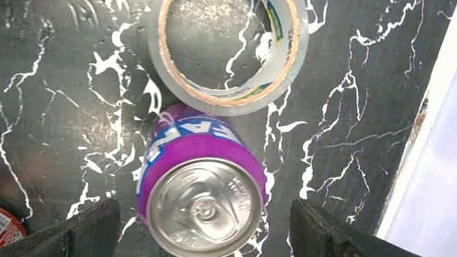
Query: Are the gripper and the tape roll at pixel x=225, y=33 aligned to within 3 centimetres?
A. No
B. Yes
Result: B
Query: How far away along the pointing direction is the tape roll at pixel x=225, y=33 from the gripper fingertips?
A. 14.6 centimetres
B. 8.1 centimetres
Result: A
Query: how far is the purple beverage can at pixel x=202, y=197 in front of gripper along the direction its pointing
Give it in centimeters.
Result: 0.8 centimetres.
